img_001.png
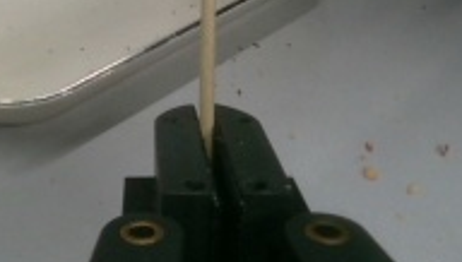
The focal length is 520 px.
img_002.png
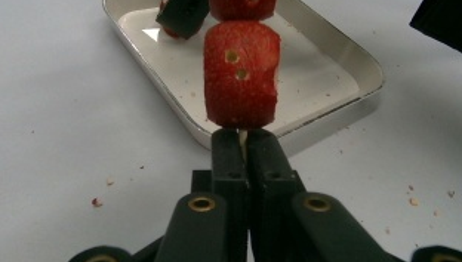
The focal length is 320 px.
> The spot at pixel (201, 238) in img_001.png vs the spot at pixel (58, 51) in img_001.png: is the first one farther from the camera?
No.
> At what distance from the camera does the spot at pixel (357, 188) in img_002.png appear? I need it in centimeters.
17.3 centimetres.
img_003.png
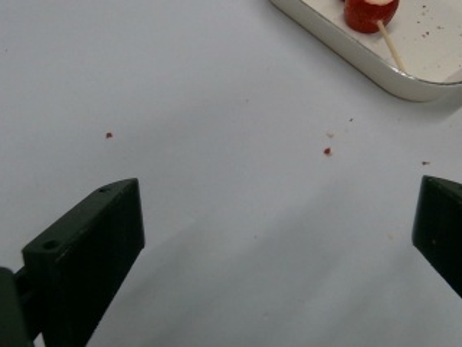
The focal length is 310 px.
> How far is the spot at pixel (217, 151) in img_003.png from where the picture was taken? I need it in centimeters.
14.4 centimetres.
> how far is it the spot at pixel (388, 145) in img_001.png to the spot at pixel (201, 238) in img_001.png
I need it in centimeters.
10.5 centimetres.
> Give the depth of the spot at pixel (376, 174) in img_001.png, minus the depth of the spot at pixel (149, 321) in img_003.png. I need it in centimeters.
5.3 centimetres.
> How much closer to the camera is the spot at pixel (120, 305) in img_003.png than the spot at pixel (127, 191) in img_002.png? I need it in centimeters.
2.9 centimetres.
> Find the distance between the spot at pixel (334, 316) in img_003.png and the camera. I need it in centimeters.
10.9 centimetres.
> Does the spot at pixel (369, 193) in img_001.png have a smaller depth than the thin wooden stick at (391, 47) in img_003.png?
Yes.
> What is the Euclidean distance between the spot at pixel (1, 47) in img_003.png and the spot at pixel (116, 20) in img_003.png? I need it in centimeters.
6.2 centimetres.
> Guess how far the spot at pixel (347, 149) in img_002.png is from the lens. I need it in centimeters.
19.1 centimetres.
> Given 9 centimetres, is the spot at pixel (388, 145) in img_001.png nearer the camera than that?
No.
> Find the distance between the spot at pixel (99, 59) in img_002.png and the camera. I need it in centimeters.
18.6 centimetres.
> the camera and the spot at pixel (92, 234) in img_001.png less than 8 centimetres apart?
No.
